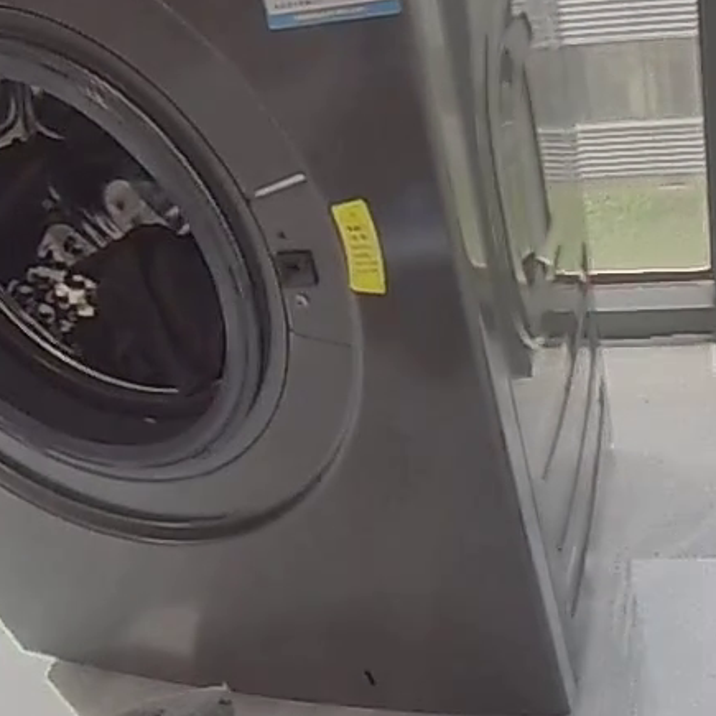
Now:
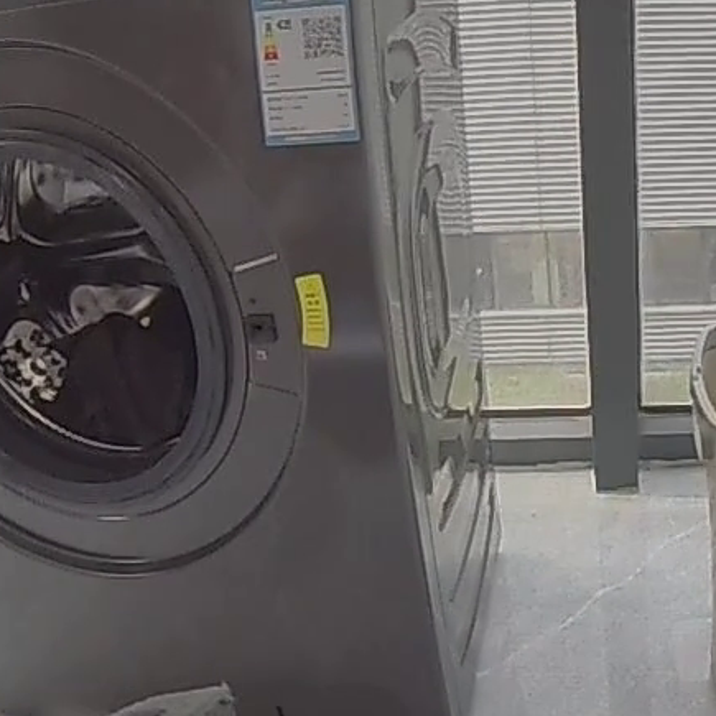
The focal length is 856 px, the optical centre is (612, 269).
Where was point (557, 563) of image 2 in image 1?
[676, 464]
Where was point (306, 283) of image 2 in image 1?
[346, 212]
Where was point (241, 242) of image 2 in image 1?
[255, 162]
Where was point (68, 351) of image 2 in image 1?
[96, 272]
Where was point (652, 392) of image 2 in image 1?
out of view
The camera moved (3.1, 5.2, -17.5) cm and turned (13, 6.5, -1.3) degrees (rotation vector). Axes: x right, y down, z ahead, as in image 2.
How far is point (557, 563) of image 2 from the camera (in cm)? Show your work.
Same point in image 1: (676, 464)
Lens distortion: too large to triangulate
Depth ≈ 105.8 cm
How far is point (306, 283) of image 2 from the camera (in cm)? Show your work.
Same point in image 1: (346, 212)
Lens distortion: too large to triangulate
Depth ≈ 58.6 cm
